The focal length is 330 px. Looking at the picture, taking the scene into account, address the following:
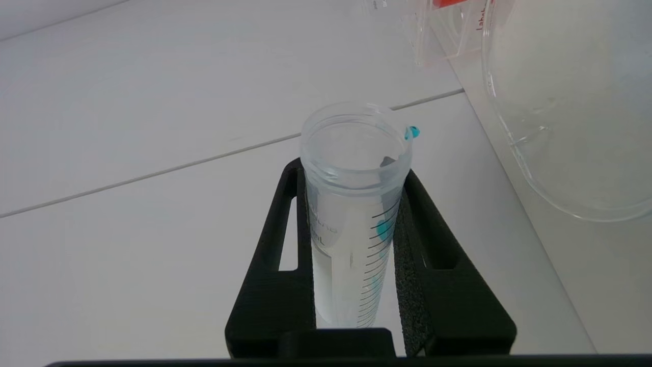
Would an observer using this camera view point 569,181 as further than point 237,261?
No

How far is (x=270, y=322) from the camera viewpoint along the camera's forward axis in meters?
0.067

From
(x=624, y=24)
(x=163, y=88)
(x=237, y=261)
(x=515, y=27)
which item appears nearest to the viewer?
(x=624, y=24)

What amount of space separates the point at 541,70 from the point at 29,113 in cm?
64.5

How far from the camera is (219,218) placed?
373 mm

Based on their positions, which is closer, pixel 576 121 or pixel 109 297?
pixel 576 121

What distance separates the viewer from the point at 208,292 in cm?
34.4

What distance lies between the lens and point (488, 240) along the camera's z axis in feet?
1.044

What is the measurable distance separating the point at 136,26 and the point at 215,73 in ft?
0.591

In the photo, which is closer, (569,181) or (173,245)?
(569,181)

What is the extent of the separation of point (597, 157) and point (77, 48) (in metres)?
0.674

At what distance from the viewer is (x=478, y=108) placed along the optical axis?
1.218 feet

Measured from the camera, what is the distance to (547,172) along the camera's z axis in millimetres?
300

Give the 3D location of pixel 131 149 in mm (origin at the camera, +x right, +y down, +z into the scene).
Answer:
(-251, -41, 427)

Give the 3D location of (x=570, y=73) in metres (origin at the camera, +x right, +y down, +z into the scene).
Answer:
(0.178, -0.077, 0.234)

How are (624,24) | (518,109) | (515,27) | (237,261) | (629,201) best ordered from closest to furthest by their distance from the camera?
1. (624,24)
2. (629,201)
3. (515,27)
4. (518,109)
5. (237,261)

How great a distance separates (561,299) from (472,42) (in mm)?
240

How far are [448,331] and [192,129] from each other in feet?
1.379

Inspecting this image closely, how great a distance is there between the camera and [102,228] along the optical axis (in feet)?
1.286

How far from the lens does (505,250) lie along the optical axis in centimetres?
31.2

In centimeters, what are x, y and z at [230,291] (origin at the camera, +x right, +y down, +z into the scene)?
(-9.6, 11.5, 34.1)

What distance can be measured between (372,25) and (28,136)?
512 millimetres

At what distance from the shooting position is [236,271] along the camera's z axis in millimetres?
348
